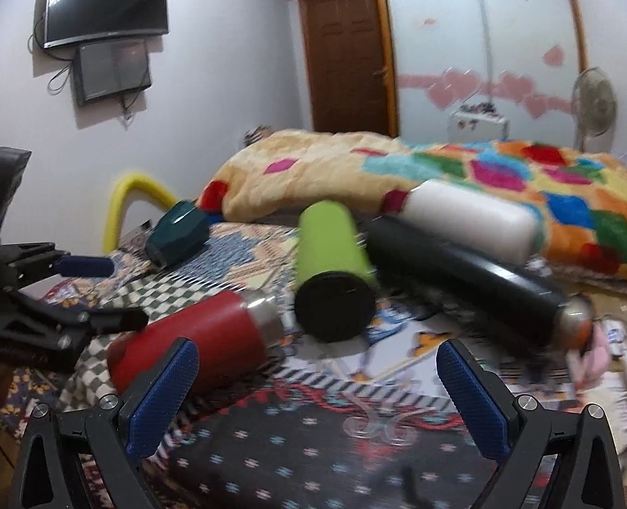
range the spot at [87, 138] to the black flask @ [463, 280]: 141.1 centimetres
distance from camera to the colourful blanket @ [417, 174]: 57.3 centimetres
which farther the white flask @ [468, 220] vs the black flask @ [463, 280]: The white flask
depth excess of the spot at [87, 138] over the green flask @ [332, 271]: 69.0 centimetres
distance to the spot at [119, 61] minus distance to the spot at [425, 152]: 13.7 centimetres
the spot at [298, 102] observed depth: 262.9 centimetres
proximity winner the spot at [104, 196] vs the spot at [153, 190]: The spot at [104, 196]
depth reading for the spot at [463, 394]: 8.4 centimetres
